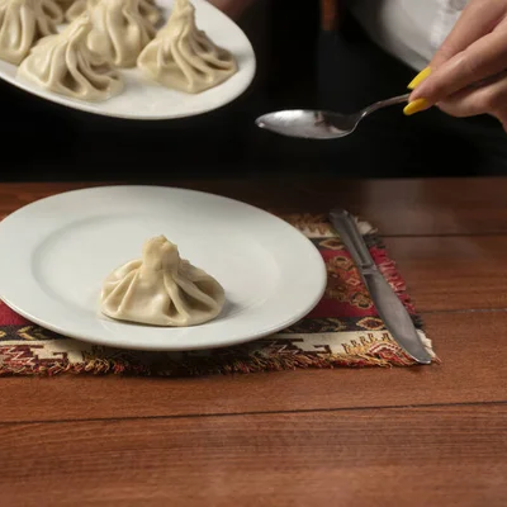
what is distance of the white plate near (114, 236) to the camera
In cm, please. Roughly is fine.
113 cm
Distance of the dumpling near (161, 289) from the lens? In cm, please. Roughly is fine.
102 cm
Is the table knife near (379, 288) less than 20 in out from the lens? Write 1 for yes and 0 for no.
0
